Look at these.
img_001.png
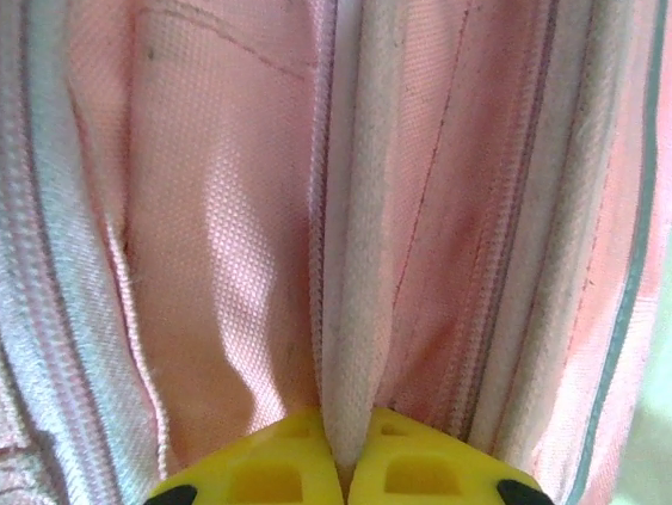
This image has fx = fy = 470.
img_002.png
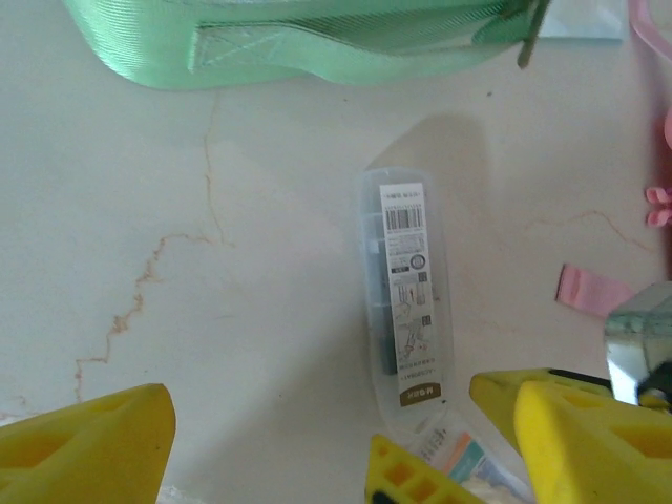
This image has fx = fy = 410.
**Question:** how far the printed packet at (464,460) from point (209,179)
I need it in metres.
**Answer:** 0.209 m.

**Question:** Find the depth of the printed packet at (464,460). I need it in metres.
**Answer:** 0.238 m.

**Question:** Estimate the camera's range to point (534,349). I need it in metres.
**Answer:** 0.258 m.

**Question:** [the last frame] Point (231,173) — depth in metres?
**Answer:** 0.188 m.

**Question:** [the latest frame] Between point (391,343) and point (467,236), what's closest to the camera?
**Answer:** Point (391,343).

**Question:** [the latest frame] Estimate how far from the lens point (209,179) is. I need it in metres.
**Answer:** 0.185 m.

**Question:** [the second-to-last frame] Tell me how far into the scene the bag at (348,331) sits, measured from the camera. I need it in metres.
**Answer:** 0.078 m.

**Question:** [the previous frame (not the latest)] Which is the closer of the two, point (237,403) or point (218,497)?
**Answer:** Point (218,497).

